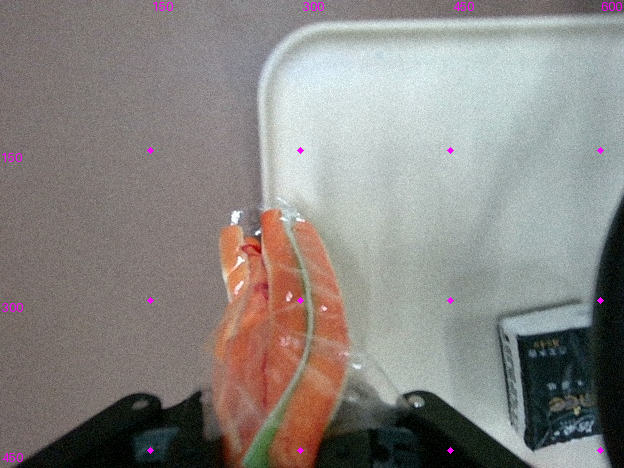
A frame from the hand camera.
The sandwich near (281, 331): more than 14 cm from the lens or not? No
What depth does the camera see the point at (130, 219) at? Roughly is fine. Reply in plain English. Roughly 21 cm.
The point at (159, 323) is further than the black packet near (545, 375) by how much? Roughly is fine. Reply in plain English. Roughly 3 cm.
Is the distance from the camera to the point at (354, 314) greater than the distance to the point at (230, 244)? Yes
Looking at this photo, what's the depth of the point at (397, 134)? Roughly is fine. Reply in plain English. Somewhere near 19 cm.
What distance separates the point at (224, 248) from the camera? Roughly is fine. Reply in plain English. 16 cm or so.
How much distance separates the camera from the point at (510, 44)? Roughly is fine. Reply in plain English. Its depth is about 18 cm.
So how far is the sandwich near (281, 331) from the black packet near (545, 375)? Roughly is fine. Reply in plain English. Approximately 16 cm.
